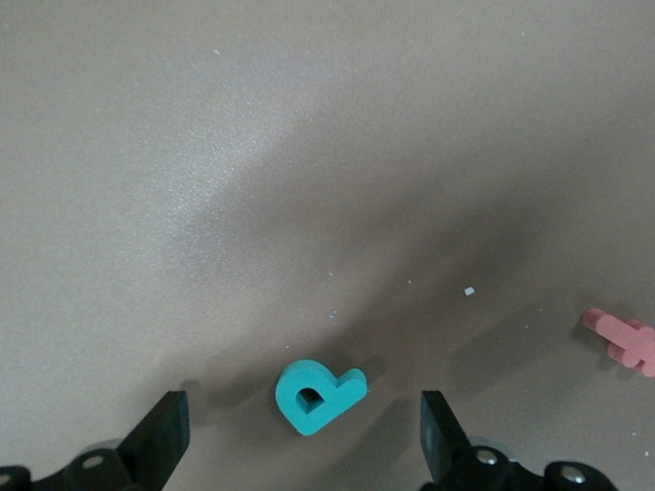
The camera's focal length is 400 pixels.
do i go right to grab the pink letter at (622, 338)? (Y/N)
Y

